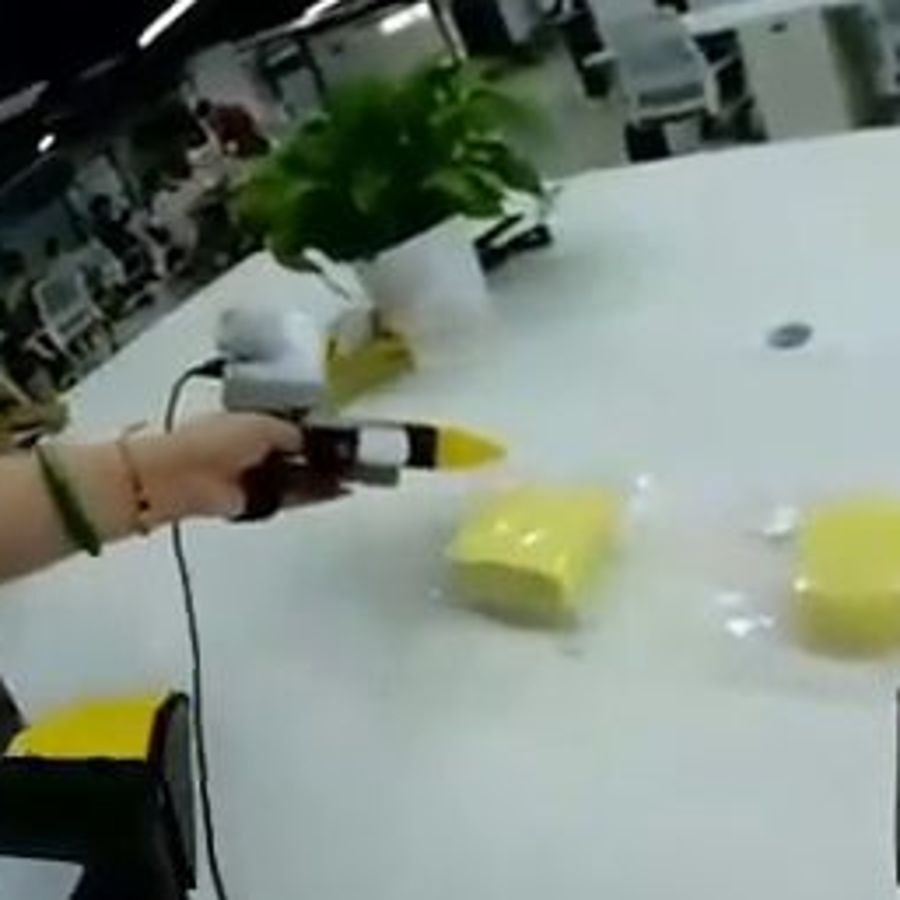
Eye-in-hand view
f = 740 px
1. If I poke the right side of the rounder block at <866, 569>, as seen in the image, does it move closer to the potted plant?
yes
2. To correct an aim that landed on the squarer block at <537, 555> when the potted plant was the target, which way in the image should it move, right or left?
left
3. To list the squarer block at <537, 555> after the rounder block at <866, 569> when naming things across the image from one edge to the other, which edge, right or left, do you begin at?
right
